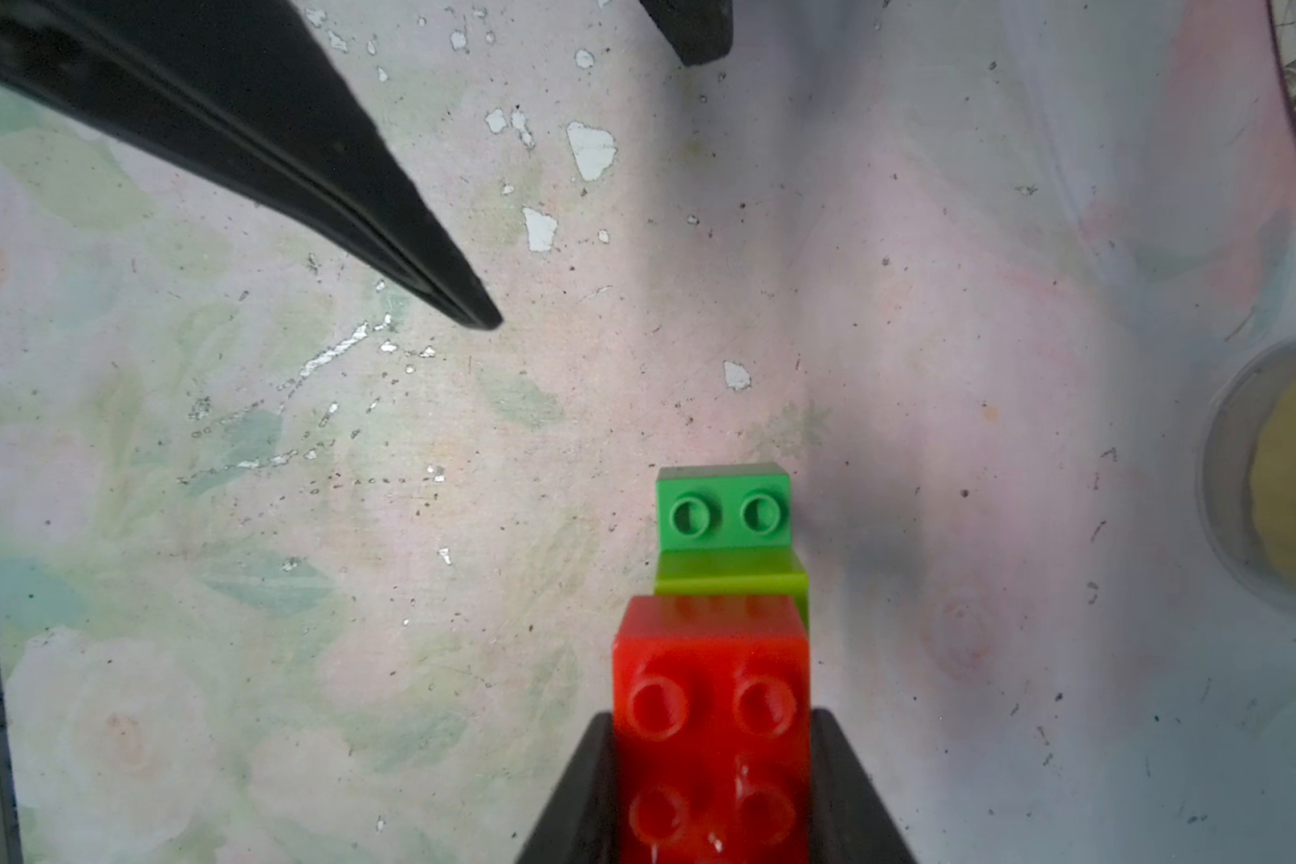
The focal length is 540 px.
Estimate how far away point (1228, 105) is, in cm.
22.9
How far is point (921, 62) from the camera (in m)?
0.223
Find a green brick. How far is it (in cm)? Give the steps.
Location: (726, 505)
Opposite edges: (658, 509), (789, 504)
Size in pixels = √((789 − 658)² + (509 − 504)²) = 131 px
Physical size ≈ 2.7 cm
Distance = focal length × physical size / size in pixels = 540 × 2.7 / 131 = 11.1 cm
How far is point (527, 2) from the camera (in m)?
0.213
